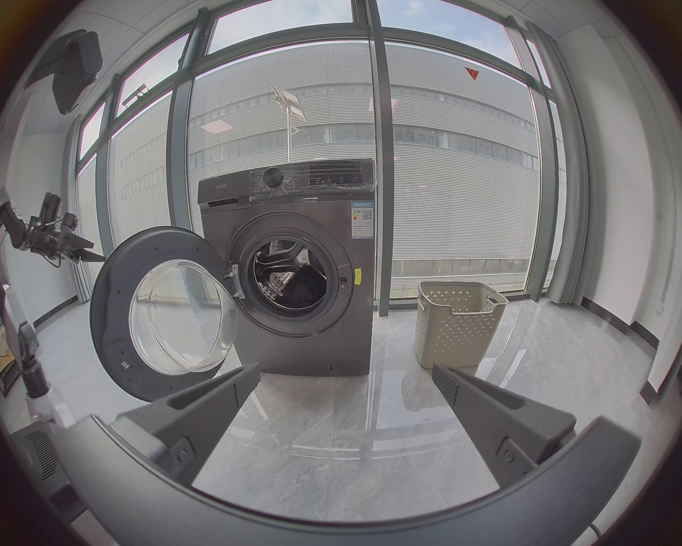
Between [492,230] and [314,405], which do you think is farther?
[492,230]

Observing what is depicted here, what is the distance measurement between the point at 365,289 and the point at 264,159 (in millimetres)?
1065

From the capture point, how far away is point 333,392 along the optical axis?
66.5 cm

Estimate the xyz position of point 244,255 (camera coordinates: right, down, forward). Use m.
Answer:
(-0.320, -0.054, 0.572)

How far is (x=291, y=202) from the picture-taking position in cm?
50.9

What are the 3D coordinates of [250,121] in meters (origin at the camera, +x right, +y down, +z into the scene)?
(-0.603, -0.999, 0.941)

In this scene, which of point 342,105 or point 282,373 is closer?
point 282,373

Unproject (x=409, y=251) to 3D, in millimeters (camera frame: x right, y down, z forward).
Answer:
(445, -135, 1171)

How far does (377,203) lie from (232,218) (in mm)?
817

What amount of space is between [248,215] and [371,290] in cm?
45.8

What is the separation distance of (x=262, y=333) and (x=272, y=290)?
0.589 feet

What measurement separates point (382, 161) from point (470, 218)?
726mm

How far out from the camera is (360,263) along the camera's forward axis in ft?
1.87

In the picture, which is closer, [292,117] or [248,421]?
[248,421]

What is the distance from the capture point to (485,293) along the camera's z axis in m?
0.77

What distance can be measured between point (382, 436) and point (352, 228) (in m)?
0.68

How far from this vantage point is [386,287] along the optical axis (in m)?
1.15

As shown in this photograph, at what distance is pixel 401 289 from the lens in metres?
1.26

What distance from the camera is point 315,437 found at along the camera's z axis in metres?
0.49

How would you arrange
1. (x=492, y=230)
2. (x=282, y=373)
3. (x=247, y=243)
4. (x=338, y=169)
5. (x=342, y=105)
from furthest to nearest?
1. (x=492, y=230)
2. (x=342, y=105)
3. (x=282, y=373)
4. (x=247, y=243)
5. (x=338, y=169)

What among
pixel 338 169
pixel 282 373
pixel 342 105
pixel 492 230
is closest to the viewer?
pixel 338 169

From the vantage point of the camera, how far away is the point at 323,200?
0.51 m

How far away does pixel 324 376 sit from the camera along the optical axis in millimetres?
734
